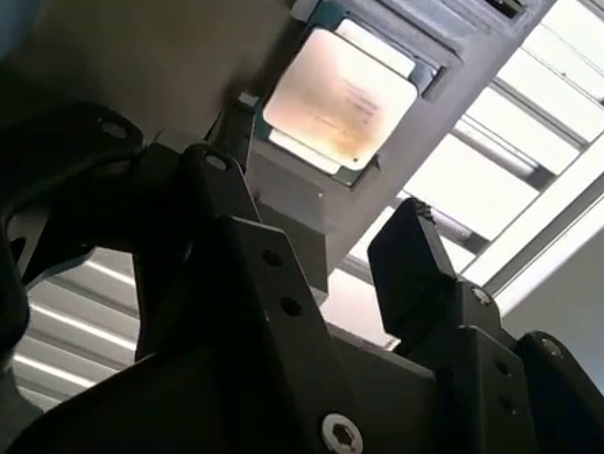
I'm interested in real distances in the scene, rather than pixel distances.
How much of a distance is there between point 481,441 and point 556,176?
17.6 cm

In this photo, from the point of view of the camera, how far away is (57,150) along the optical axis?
0.300 ft

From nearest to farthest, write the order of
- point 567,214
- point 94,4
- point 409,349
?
point 409,349 < point 94,4 < point 567,214

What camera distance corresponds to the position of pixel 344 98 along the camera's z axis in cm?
17.8

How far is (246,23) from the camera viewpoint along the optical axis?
7.00 inches

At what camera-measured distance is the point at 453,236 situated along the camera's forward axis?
239 millimetres

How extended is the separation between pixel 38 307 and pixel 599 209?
259mm

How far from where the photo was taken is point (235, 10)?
17.5 cm

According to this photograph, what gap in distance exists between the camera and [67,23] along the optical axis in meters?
0.18

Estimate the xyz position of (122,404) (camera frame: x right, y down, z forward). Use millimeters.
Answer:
(-21, 21, 65)

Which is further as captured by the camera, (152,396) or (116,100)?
(116,100)

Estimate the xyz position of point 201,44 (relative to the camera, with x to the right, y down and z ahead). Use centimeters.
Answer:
(-3.5, -6.3, 18.1)

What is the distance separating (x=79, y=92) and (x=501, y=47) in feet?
0.49

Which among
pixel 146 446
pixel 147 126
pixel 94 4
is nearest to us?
pixel 146 446

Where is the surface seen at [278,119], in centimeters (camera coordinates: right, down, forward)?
(-0.8, -3.7, 18.2)

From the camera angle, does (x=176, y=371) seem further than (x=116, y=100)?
No

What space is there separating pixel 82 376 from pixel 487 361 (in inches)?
9.91

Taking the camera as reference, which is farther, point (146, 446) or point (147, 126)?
point (147, 126)

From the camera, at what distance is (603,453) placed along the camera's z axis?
0.09 meters

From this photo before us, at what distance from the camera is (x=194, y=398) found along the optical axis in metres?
0.07

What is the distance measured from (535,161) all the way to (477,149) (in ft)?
0.08

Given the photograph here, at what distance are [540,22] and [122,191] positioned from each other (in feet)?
0.49

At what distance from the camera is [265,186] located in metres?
0.21
